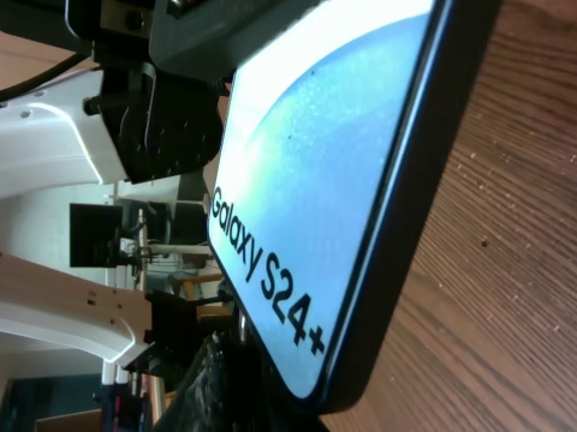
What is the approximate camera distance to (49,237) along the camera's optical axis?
3.582 metres

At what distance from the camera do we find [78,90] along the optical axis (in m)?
0.209

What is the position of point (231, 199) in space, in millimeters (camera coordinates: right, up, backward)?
(-14, 4, -94)

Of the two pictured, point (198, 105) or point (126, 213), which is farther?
point (126, 213)

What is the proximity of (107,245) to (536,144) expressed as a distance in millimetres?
2997

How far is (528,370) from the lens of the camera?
0.646ft

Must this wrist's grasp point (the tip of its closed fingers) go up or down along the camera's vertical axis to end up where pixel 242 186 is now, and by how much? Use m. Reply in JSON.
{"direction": "up", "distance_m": 0.041}

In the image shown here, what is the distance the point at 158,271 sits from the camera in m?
2.951

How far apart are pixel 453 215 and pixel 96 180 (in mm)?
217

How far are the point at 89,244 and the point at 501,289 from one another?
3.012 meters

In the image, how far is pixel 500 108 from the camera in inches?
8.59

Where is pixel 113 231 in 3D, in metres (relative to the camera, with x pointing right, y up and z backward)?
(-1.320, -0.113, -2.827)

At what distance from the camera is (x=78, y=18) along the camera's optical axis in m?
0.111

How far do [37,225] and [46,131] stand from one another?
13.431 feet

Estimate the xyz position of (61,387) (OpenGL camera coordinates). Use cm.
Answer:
(-265.0, -200.7, -430.9)

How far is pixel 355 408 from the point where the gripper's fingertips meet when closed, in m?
0.260

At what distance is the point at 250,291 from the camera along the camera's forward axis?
7.8 cm

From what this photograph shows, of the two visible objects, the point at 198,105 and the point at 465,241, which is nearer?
the point at 198,105

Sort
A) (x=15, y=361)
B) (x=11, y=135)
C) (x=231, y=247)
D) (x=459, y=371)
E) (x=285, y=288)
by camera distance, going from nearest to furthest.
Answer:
(x=285, y=288) → (x=231, y=247) → (x=11, y=135) → (x=459, y=371) → (x=15, y=361)

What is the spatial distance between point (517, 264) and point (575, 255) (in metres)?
0.027

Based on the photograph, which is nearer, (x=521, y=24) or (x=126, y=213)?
(x=521, y=24)

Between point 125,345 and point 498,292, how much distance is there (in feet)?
1.051

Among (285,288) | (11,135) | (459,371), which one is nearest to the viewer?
(285,288)

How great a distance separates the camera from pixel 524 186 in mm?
204

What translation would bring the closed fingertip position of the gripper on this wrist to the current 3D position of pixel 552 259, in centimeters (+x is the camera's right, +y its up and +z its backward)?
(13.0, 1.4, -9.6)

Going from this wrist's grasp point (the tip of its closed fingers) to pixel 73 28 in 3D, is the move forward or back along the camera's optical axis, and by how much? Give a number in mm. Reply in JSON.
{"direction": "forward", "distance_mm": 17}

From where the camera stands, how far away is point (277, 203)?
2.77 inches
